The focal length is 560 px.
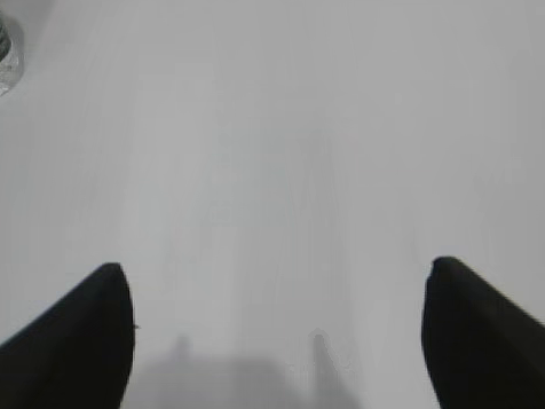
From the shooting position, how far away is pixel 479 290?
0.102 metres

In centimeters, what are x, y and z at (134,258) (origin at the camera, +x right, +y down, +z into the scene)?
(-7.8, 3.0, 32.3)

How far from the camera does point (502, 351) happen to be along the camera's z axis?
8.6 cm

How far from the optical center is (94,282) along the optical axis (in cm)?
10.8

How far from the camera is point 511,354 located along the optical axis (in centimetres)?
8.3

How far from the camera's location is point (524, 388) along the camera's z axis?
0.078 meters

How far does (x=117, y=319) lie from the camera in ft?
0.359

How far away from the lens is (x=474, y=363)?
96 mm

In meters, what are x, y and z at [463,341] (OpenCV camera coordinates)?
(0.034, 0.024, 0.100)

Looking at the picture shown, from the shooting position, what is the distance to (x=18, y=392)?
0.246 ft

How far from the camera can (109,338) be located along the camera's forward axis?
0.106m
